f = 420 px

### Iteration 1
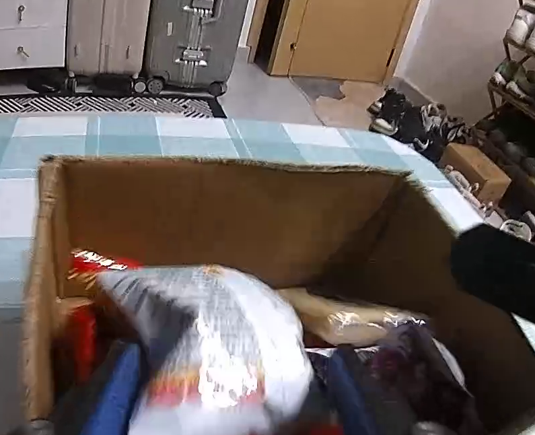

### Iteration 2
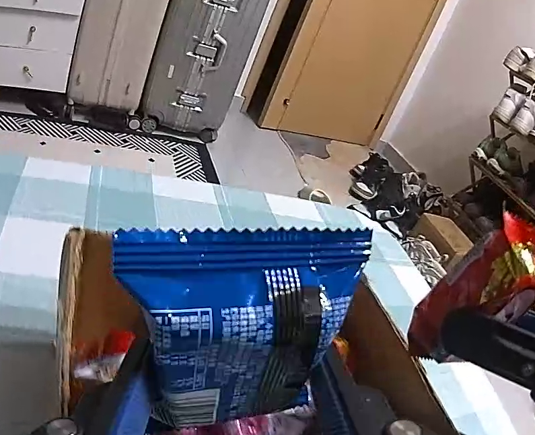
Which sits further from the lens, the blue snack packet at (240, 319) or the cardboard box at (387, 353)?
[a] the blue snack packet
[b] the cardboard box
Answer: b
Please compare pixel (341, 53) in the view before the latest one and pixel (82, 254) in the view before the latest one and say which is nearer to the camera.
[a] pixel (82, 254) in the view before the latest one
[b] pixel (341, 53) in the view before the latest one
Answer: a
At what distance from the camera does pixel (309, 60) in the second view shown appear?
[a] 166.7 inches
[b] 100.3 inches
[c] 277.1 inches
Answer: b
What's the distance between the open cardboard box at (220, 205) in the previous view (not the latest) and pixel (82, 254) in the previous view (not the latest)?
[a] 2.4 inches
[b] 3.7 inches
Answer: b
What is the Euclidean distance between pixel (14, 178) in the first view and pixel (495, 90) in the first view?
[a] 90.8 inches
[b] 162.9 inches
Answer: a
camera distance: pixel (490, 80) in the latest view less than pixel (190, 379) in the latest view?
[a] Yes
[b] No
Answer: b
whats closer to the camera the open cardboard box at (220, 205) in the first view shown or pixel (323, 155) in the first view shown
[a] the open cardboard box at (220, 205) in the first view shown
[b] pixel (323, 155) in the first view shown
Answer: a
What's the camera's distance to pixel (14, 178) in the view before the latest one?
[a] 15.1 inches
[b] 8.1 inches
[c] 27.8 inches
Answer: a
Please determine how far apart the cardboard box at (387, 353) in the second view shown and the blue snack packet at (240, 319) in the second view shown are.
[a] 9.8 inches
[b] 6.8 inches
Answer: a
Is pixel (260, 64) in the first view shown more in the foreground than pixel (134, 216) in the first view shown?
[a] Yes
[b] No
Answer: b
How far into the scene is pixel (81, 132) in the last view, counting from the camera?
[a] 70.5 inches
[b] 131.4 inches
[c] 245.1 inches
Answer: a
